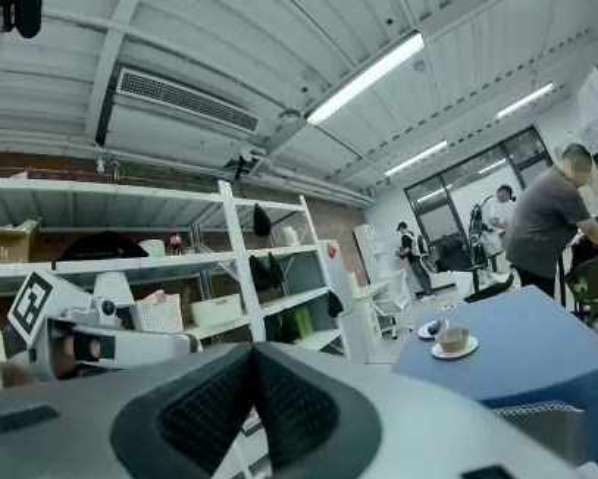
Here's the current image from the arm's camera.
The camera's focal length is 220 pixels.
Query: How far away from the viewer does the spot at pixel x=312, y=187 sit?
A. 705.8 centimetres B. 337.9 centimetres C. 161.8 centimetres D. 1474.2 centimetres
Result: B. 337.9 centimetres
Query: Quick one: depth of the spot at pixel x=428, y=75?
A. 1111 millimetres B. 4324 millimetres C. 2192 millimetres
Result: C. 2192 millimetres
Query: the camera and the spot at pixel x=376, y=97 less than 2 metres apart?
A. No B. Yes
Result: A. No
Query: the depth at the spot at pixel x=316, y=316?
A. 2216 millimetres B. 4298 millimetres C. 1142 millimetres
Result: A. 2216 millimetres
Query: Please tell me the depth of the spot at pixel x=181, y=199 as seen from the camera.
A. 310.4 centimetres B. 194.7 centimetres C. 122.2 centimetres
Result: C. 122.2 centimetres
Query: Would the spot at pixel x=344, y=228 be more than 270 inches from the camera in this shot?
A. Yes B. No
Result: B. No
